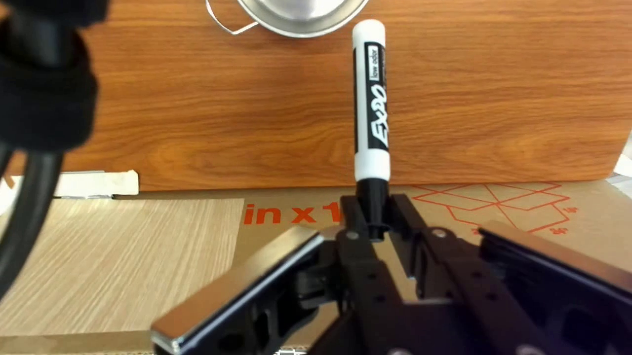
Q1. Please estimate how far the reddish-brown desk at (237, 124) lies from the grey metal cup at (302, 28).
(a) 107 mm
(b) 49 mm
A1. (a)

Q2. dist the spot at (432, 235) to the spot at (336, 172)?
(a) 157 mm
(b) 240 mm
(c) 103 mm
(d) 67 mm
A2. (b)

Q3. Say the depth of the spot at (336, 172).
(a) 168 mm
(b) 114 mm
(c) 247 mm
(d) 364 mm
A3. (d)

Q4. Given the reddish-brown desk at (237, 124) and the grey metal cup at (302, 28), return the one closer to the camera.
(a) the grey metal cup
(b) the reddish-brown desk
A4. (a)

Q5. How much distance separates the camera from the spot at (497, 168)?
(a) 643 mm
(b) 369 mm
A5. (b)

Q6. I'm trying to tell which is farther from the camera, the spot at (368, 255) or the spot at (244, 162).
(a) the spot at (368, 255)
(b) the spot at (244, 162)
A6. (b)

Q7. Which is the far one, the spot at (432, 235) or the spot at (241, 283)?
(a) the spot at (432, 235)
(b) the spot at (241, 283)
A7. (a)

Q8. Kindly provide the distance between the spot at (244, 162) and the spot at (368, 255).
(a) 442 mm
(b) 261 mm
A8. (b)

